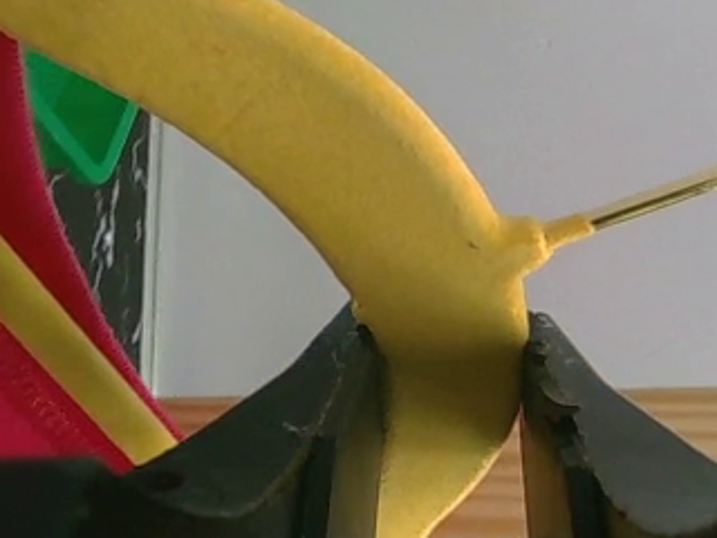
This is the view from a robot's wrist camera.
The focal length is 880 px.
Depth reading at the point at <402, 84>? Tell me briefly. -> The point at <402, 84> sits about 80.0 centimeters away.
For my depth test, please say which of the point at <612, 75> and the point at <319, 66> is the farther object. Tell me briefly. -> Farther: the point at <612, 75>
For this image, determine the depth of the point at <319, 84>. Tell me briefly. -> I'd say 11.4 centimeters.
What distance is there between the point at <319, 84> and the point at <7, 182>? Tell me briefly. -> Around 5.8 centimeters, point to point.
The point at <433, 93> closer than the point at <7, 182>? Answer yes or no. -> No
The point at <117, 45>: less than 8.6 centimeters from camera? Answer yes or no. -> No
